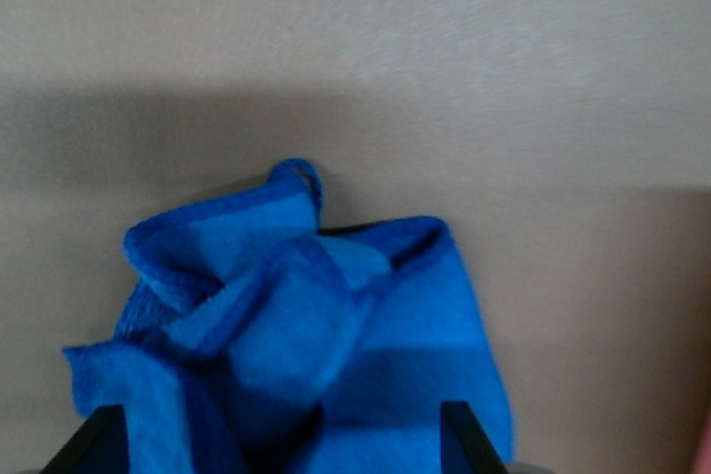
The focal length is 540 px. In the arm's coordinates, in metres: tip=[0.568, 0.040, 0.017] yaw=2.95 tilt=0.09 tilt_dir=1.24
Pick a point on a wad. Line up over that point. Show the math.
Wad: pixel (288, 354)
Where the gripper would land: (284, 413)
Error right in the picture ≈ 0.003 m
Error up in the picture ≈ 0.025 m
Picture right, in the arm's axes = (cos(yaw), sin(yaw)) = (cos(2.95), sin(2.95)) = (-0.982, 0.190)
Picture up, in the arm's axes = (-sin(yaw), cos(yaw)) = (-0.190, -0.982)
Move = error right × picture right + error up × picture up = 0.003 × (-0.982, 0.190) + 0.025 × (-0.190, -0.982) = (-0.008, -0.024) m
Goal = tip + move = (0.568, 0.040) + (-0.008, -0.024) = (0.560, 0.016) m
Length of the move = √((-0.008)² + (-0.024)²) = 0.025 m
Lined up to begin with (within 0.02 m)? 0.025 ≥ 0.02, so no
